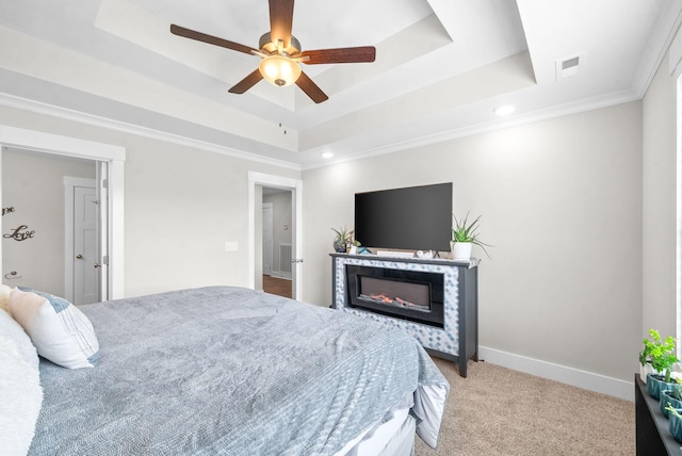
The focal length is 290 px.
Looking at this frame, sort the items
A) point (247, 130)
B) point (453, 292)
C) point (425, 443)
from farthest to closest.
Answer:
point (247, 130) → point (453, 292) → point (425, 443)

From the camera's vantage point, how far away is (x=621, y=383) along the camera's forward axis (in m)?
2.26

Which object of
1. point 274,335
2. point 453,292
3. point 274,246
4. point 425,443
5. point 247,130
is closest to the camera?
point 274,335

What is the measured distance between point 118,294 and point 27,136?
1.47m

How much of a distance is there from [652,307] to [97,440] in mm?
2857

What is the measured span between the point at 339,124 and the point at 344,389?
2801 mm

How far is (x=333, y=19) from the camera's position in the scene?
7.01 feet

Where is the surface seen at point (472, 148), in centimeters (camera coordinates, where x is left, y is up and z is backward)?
(-132, 80, -296)

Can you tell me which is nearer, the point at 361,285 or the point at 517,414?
the point at 517,414

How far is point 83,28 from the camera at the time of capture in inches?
72.1

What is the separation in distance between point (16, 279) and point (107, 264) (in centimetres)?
226

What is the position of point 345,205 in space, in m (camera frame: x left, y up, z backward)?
(-0.07, 0.31, -4.00)

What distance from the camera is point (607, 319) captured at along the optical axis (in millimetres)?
2326

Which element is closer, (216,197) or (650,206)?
(650,206)

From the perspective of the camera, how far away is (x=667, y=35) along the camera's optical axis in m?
1.54

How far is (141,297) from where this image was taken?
2141 millimetres

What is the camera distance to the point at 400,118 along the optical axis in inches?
110

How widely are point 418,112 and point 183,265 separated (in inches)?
114

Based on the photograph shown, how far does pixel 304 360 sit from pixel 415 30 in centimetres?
235

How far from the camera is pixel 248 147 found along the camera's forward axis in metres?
3.57

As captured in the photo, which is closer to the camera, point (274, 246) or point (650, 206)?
point (650, 206)

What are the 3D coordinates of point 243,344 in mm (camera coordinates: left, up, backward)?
(445, -533, -1341)

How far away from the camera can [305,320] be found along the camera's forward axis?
1.70m
